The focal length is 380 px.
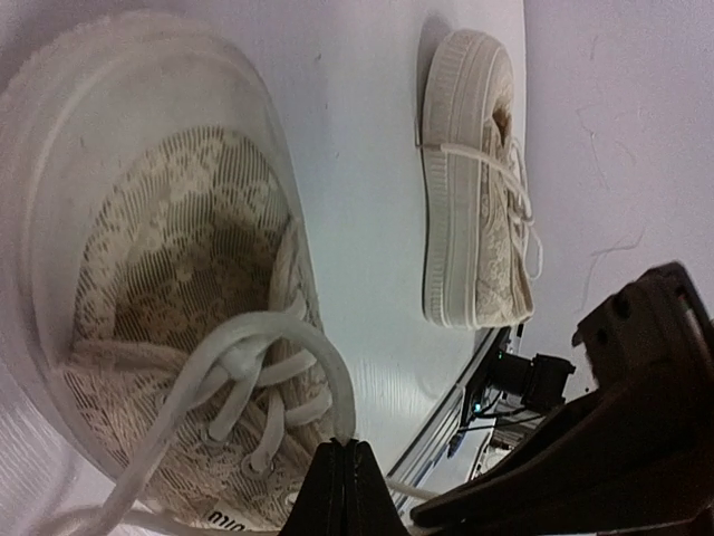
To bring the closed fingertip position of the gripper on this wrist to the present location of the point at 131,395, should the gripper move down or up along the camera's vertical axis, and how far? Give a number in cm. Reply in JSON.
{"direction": "up", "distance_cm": 2.2}

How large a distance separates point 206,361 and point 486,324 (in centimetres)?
27.4

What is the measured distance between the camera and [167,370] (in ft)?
0.256

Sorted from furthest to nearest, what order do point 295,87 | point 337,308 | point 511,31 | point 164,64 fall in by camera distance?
point 511,31 > point 337,308 > point 295,87 > point 164,64

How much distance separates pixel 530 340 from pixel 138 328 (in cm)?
77.9

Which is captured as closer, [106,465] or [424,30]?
[106,465]

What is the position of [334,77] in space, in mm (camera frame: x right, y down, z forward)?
(-7, -91, 174)

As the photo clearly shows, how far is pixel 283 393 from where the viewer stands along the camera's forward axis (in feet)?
0.311

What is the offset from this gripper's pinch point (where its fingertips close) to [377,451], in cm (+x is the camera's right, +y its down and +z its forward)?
(2.7, 12.3, 22.5)

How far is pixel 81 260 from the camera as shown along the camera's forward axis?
0.062 metres

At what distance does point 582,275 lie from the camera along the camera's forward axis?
1.955ft

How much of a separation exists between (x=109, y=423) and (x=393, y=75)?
8.81 inches

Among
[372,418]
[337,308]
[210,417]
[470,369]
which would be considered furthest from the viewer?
[470,369]

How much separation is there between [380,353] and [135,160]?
238mm

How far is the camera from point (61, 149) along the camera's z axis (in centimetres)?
5.3

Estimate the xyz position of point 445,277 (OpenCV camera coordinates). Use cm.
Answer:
(7.9, 1.3, 29.7)

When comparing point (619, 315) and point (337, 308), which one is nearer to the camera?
point (619, 315)

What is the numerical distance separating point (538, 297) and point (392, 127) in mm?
580

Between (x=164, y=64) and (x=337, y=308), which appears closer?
(x=164, y=64)

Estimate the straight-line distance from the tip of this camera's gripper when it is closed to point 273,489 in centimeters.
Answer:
2.5

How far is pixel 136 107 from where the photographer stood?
0.062 m

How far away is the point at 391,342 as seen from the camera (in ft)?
0.936

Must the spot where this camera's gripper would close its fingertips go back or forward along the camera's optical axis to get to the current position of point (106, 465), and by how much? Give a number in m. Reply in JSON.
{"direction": "back", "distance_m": 0.022}

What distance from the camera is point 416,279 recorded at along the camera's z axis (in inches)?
11.77

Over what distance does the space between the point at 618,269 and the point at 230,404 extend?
2.253 ft

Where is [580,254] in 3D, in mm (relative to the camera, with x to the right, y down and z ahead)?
(411, -13, 585)

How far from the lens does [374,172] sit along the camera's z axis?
219mm
